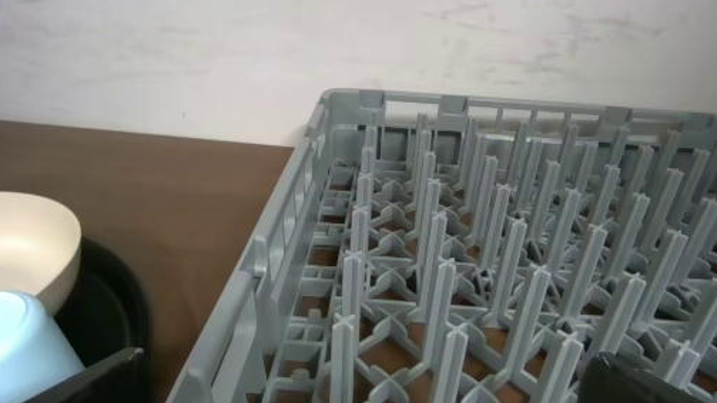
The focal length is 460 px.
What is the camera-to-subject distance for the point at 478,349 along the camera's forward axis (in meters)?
0.313

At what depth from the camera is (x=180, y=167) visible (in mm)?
574

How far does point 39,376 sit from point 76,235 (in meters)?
0.151

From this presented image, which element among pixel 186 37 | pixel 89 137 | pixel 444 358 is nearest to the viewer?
pixel 444 358

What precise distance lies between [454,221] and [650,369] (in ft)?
0.681

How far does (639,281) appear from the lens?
272mm

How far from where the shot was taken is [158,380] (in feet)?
0.970

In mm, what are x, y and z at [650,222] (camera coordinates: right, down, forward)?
(269, 20, 417)

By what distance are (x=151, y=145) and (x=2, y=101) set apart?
0.844 ft

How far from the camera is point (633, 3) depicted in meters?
0.508

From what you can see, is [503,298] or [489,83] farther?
[489,83]

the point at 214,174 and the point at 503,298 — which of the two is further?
the point at 214,174

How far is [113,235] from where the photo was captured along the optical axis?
0.439 metres

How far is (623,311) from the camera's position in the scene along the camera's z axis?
0.283 m

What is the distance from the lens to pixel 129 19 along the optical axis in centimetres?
59.7

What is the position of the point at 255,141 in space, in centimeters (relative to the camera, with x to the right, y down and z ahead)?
(-14.4, -8.4, 65.4)

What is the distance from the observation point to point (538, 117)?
54.3 centimetres

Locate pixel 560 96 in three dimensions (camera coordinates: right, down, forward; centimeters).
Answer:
(25.1, -13.0, 56.6)

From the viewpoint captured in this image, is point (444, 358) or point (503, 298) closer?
point (444, 358)

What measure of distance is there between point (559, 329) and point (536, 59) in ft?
1.148

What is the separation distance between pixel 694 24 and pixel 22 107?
89.0 centimetres

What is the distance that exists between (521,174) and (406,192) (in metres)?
0.135

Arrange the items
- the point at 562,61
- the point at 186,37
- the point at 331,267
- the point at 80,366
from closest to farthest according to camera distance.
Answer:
the point at 80,366, the point at 331,267, the point at 562,61, the point at 186,37
